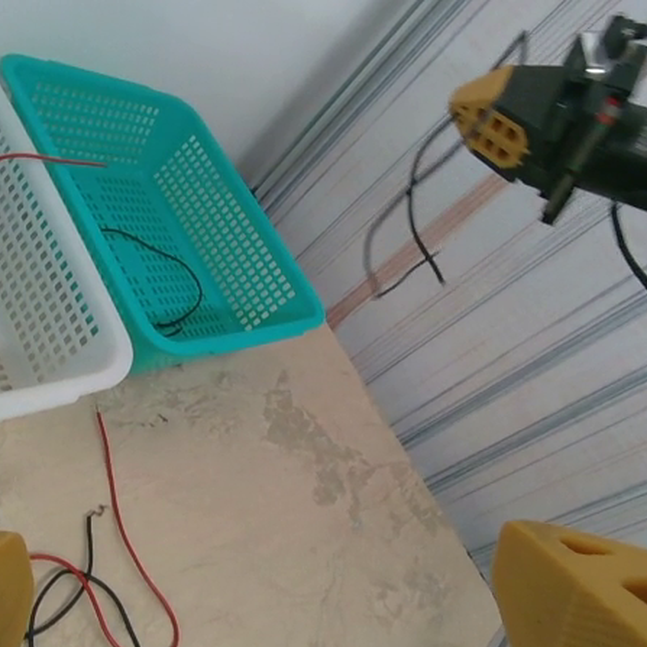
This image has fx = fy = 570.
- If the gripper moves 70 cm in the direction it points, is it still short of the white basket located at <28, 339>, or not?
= no
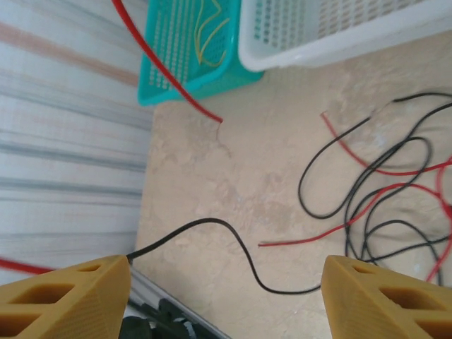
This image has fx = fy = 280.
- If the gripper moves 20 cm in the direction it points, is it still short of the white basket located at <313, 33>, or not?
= yes
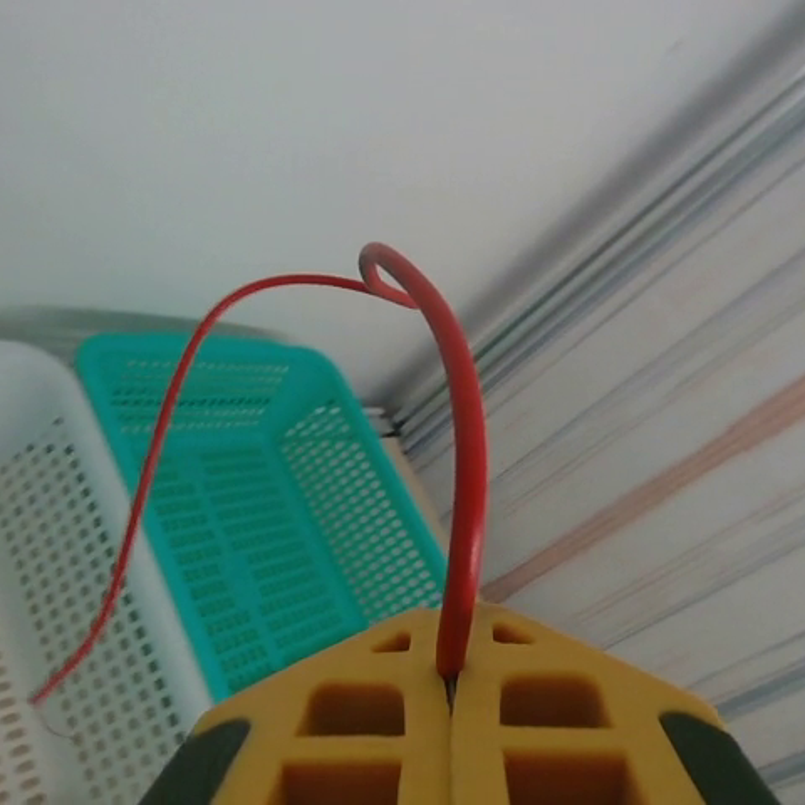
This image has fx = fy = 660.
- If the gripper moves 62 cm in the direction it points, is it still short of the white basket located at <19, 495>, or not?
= no
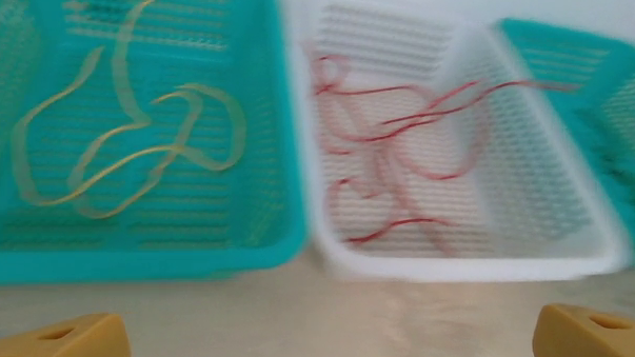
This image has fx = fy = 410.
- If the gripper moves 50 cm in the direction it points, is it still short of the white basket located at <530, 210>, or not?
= no
